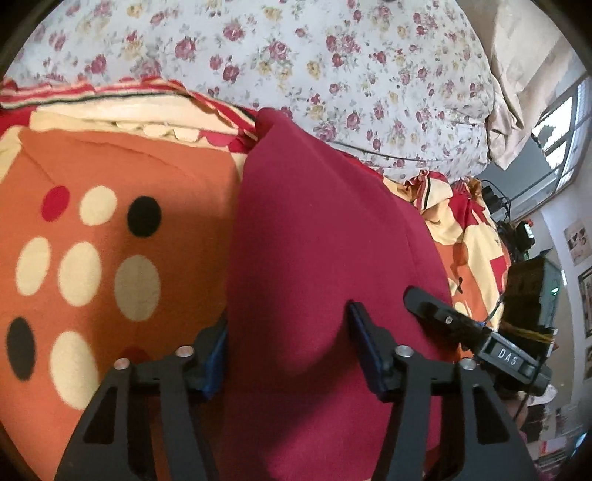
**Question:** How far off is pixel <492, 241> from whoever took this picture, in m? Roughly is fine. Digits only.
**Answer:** 0.43

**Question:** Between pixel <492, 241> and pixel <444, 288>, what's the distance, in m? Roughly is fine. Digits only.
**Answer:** 0.46

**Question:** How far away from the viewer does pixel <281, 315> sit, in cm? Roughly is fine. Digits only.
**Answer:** 10

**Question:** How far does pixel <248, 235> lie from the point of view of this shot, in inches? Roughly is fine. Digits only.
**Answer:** 5

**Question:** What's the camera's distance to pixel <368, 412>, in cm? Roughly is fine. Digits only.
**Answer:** 10

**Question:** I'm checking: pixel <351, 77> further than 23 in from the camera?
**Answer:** No.

